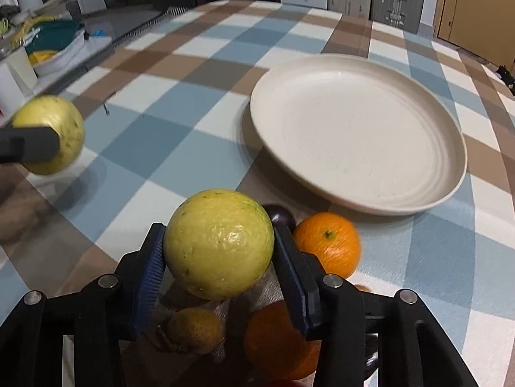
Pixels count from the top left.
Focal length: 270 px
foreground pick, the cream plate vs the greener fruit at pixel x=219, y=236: The greener fruit.
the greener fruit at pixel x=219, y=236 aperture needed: 0.043 meters.
